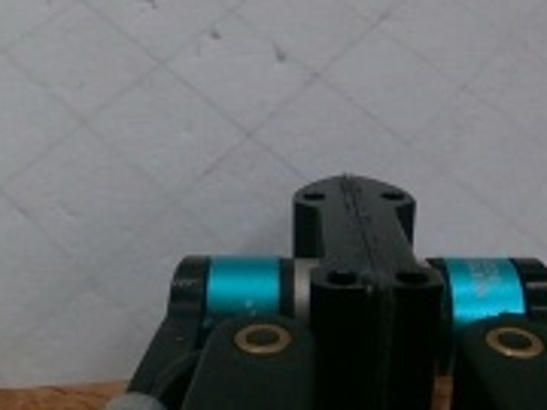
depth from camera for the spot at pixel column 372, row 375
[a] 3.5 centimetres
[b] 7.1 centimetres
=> [b] 7.1 centimetres
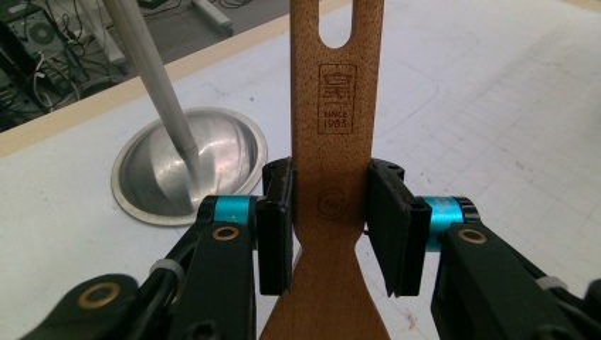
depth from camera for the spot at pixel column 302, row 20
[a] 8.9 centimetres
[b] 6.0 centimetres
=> [a] 8.9 centimetres
